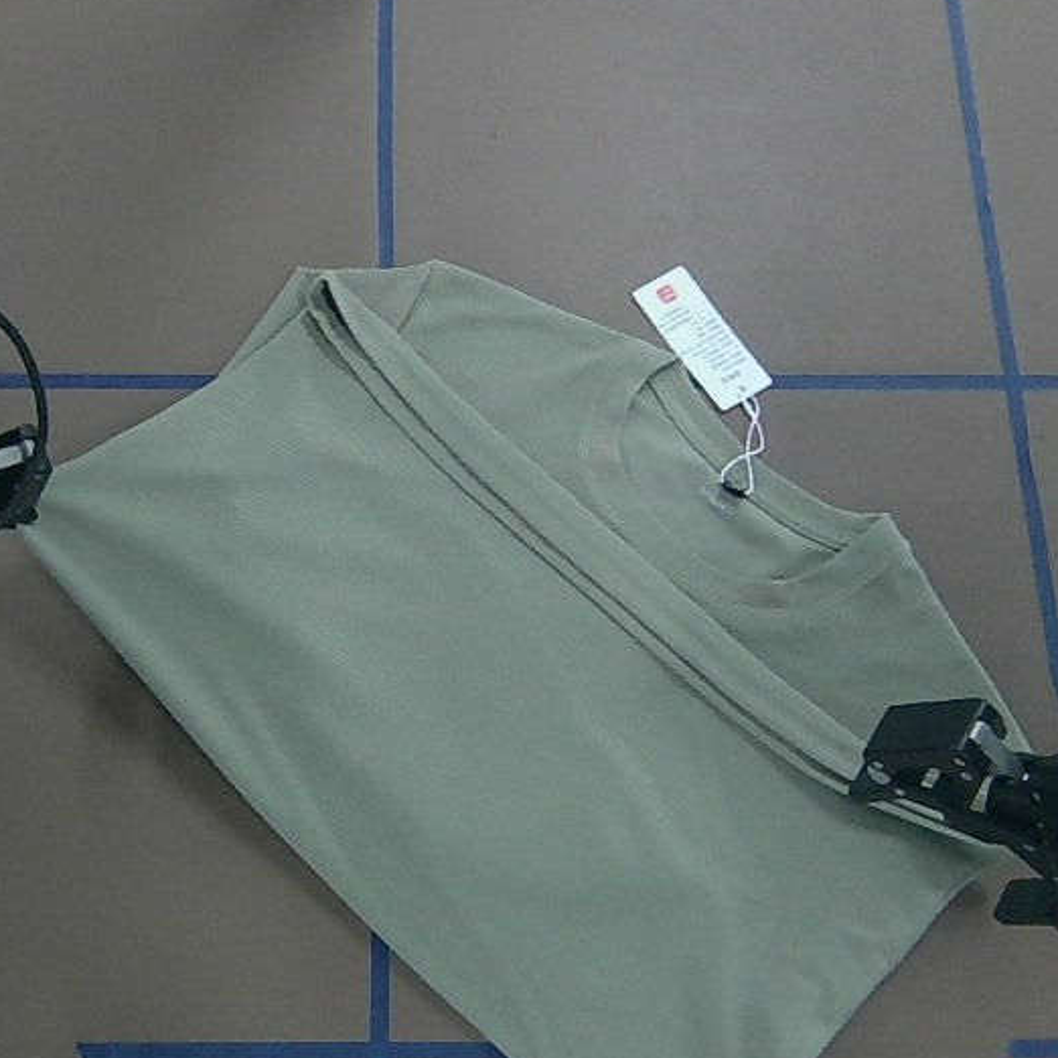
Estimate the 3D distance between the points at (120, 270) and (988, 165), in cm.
58.9
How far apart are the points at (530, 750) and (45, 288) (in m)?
0.435
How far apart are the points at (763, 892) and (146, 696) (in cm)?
36.3
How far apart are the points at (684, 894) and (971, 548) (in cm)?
28.6
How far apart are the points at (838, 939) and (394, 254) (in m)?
0.500
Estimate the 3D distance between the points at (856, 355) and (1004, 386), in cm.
9.4
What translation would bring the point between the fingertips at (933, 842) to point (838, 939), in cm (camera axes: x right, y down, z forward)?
-1.8, 7.1, 9.2
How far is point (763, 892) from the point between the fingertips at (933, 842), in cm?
12.7
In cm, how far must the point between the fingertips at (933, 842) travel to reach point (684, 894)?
14.5
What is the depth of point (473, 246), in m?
0.936
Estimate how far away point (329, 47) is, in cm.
98.8
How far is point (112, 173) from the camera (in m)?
0.948
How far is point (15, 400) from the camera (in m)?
0.891
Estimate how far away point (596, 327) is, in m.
0.906
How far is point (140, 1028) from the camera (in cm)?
76.1
